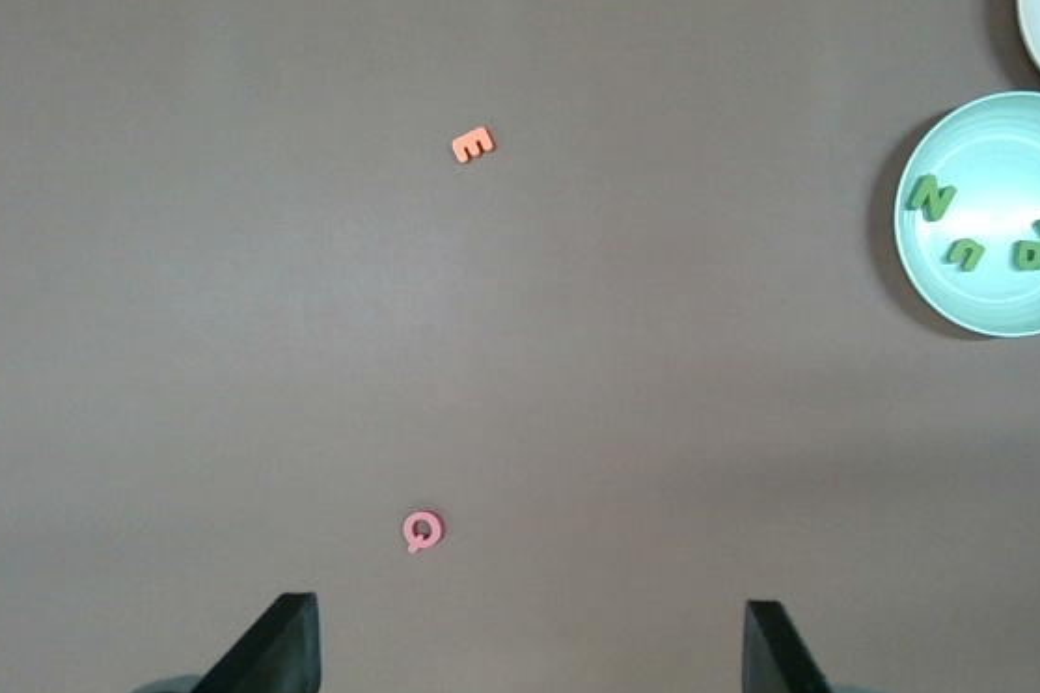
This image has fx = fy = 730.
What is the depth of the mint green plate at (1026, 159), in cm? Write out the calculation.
Real size ≈ 19.8 cm
Opposite edges: (1016, 92), (1016, 336)
Size in pixels = 336 - 92 = 244 px
Distance from the camera = focal length · real size / size in pixels = 730 · 19.8 / 244 = 59.2 cm
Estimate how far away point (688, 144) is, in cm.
61.0
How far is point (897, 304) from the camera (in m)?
0.616
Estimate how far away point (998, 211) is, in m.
0.605
